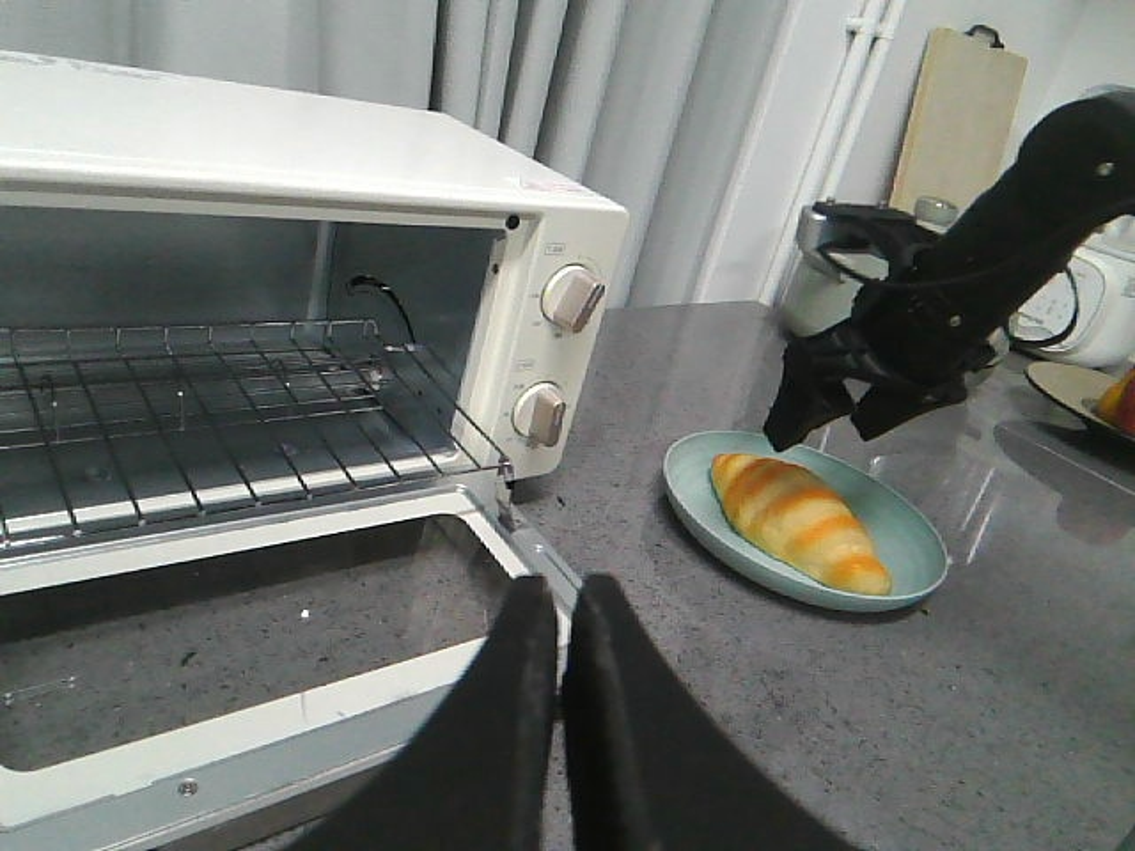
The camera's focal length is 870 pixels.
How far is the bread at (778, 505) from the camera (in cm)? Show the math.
Physical size ≈ 13.8 cm
Edge pixels: (712, 465), (885, 569)
Size in the image = √((885 − 712)² + (569 − 465)²) = 202 px
Depth = focal length × physical size / size in the image = 870 × 13.8 / 202 = 59.4 cm
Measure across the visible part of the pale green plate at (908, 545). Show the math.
Physical size ≈ 19.7 cm
Edge pixels: (666, 455), (934, 589)
Size in the image = √((934 − 666)² + (589 − 455)²) = 300 px
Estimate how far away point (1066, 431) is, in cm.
95.5
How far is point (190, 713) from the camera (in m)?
0.361
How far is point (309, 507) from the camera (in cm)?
44.1
